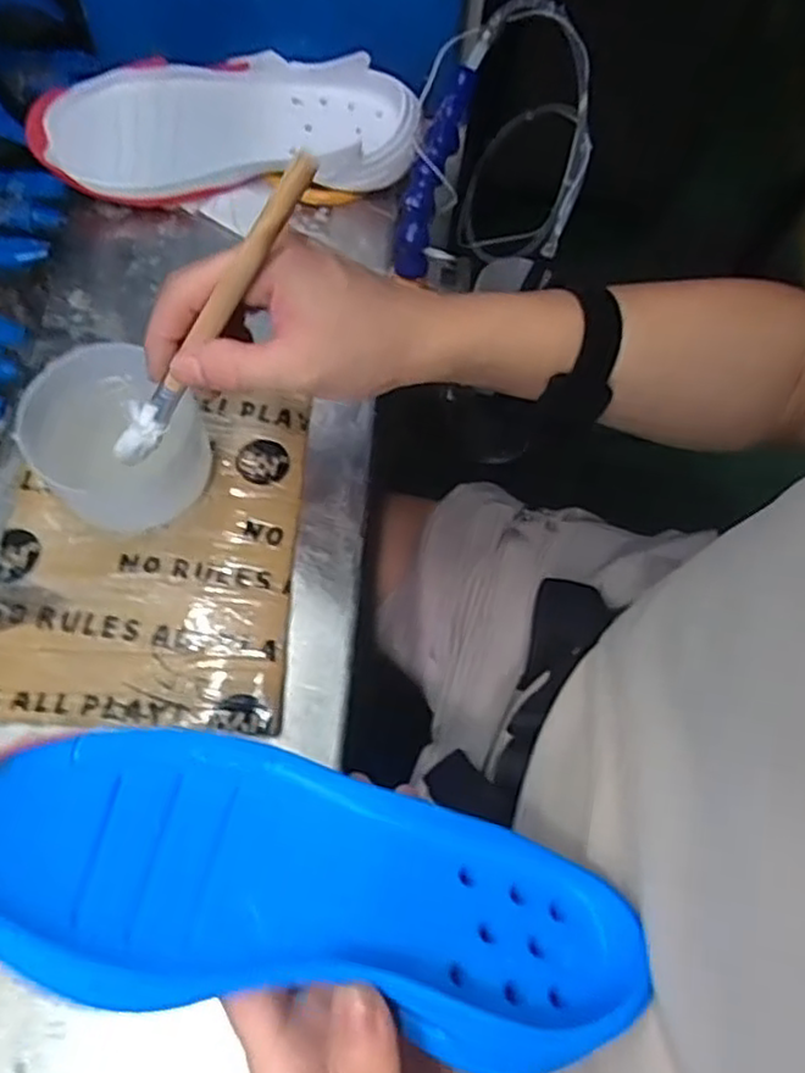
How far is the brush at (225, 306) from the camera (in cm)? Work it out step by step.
Edges: (313, 158), (125, 463)
Physical size across the view ≈ 15.9 cm
Apparent size = sqrt((313 - 125)^2 + (463 - 158)^2) = 358 px
Focal length ≈ 770 px
Depth = focal length * physical size / apparent size = 770 * 15.9 / 358 = 34.2 cm
